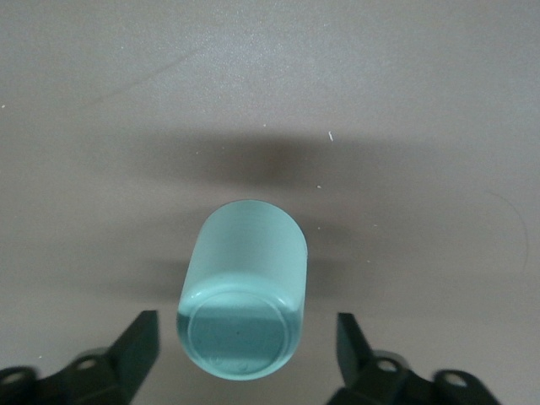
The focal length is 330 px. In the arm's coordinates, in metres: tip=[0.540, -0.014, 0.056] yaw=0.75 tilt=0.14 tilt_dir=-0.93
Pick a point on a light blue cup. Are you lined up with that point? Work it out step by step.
Light blue cup: pixel (240, 307)
Going straight down, the gripper lands at: (250, 322)
Gap right in the picture ~ -0.001 m
Gap up in the picture ~ 0.022 m
Picture right, in the arm's axes = (cos(yaw), sin(yaw)) = (cos(0.75), sin(0.75)) = (0.732, 0.682)
Picture up, in the arm's axes = (-sin(yaw), cos(yaw)) = (-0.682, 0.732)
Move = gap right * picture right + gap up * picture up = -0.001 * (0.732, 0.682) + 0.022 * (-0.682, 0.732) = (-0.016, 0.015) m
New position = tip + move = (0.540, -0.014) + (-0.016, 0.015) = (0.524, 0.001) m
Distance to move = sqrt((-0.016)**2 + 0.015**2) = 0.022 m
Lined up (within 0.02 m)? 0.022 >= 0.02, so no
